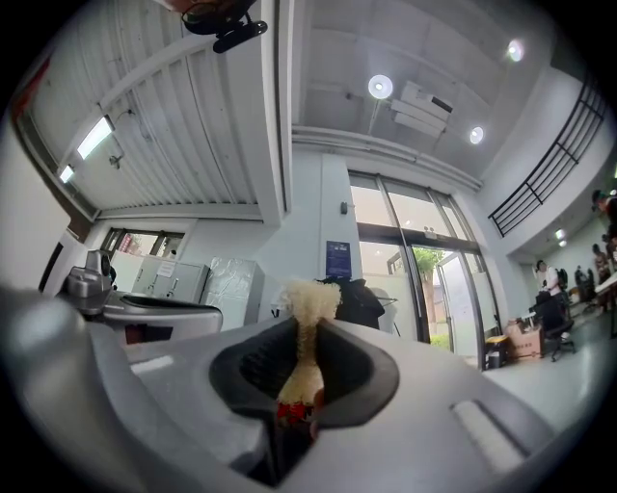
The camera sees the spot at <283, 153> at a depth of 1.33 m.
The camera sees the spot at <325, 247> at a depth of 1.78 m.
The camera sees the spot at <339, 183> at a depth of 2.50 m.
